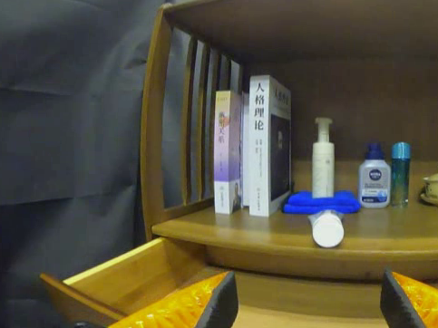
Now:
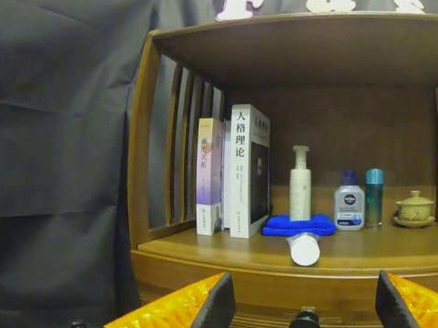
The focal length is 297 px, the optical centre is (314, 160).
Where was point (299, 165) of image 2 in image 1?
[322, 138]
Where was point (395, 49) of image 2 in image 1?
[421, 16]
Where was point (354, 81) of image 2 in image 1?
[378, 51]
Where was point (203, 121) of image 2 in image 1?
[220, 94]
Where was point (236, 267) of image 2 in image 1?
[254, 249]
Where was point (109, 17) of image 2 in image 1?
out of view
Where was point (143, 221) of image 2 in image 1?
[158, 201]
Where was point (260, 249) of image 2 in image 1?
[281, 228]
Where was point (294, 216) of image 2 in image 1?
[316, 192]
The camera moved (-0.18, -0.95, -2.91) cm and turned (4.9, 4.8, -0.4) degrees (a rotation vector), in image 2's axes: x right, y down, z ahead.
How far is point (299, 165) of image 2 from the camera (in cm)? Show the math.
Match in image 1: (322, 138)
Lens distortion: small
Corrected for the turn = (322, 138) rotated by (-4.9, -4.8, 0.4) degrees = (297, 163)
Disparity in x = 297 - 299 = -2 px, too small to triangulate
Estimated depth: about 61.0 cm
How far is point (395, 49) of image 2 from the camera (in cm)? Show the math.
Match in image 1: (421, 16)
Lens distortion: too large to triangulate
Estimated depth: about 48.2 cm
